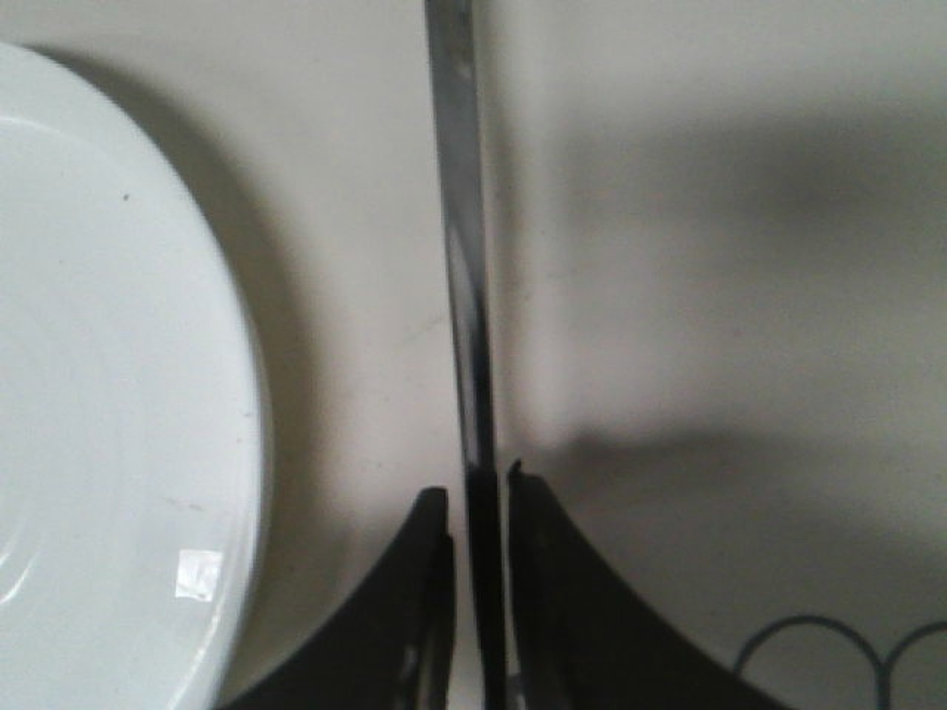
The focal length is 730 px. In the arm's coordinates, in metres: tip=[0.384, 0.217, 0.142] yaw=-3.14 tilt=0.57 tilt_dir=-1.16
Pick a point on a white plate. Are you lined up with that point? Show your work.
White plate: at (133, 422)
Spot straight below the gripper: (505, 529)
Offset right in the image: about -0.078 m
Offset up in the image: about 0.021 m
Image right, in the arm's axes = (cos(yaw), sin(yaw)) = (cos(-3.14), sin(-3.14)) = (-1.000, -0.002)
Image up, in the arm's axes = (-sin(yaw), cos(yaw)) = (0.002, -1.000)
Move = offset right * image right + offset up * image up = -0.078 * (-1.000, -0.002) + 0.021 * (0.002, -1.000) = (0.078, -0.021) m
Target = tip + move = (0.384, 0.217) + (0.078, -0.021) = (0.462, 0.196) m
Distance to move = sqrt(0.078^2 + (-0.021)^2) = 0.081 m
Lined up (within 0.02 m)? 0.081 >= 0.02, so no
